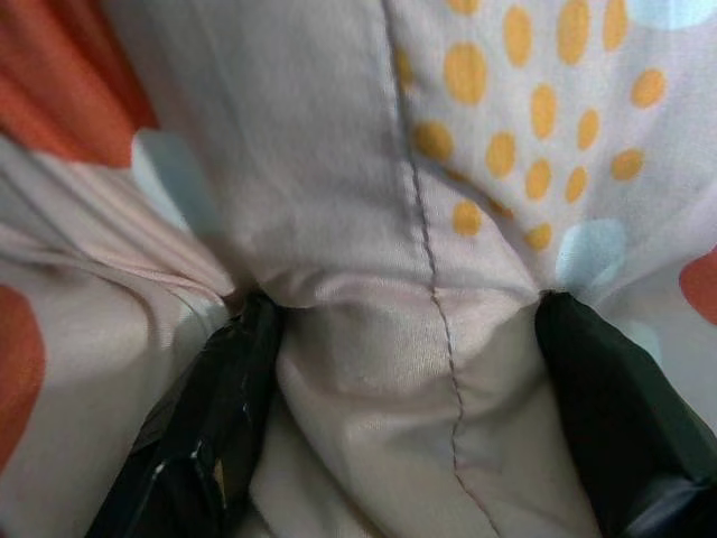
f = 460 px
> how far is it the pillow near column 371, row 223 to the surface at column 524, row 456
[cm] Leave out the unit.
5.9
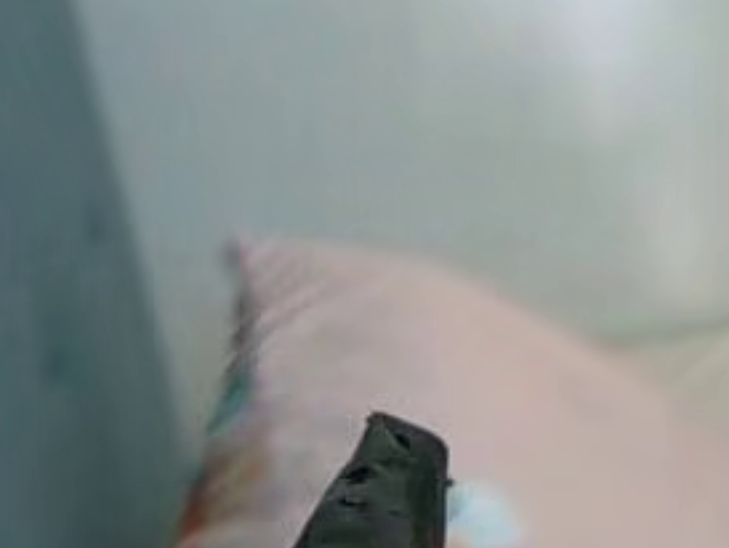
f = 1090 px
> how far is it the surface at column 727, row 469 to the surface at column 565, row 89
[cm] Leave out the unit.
46.7
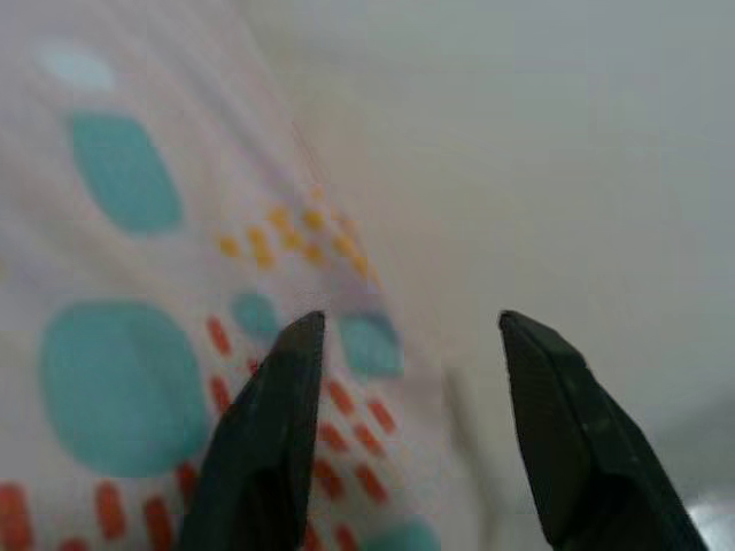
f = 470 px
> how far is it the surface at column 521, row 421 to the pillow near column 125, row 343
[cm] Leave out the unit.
7.8
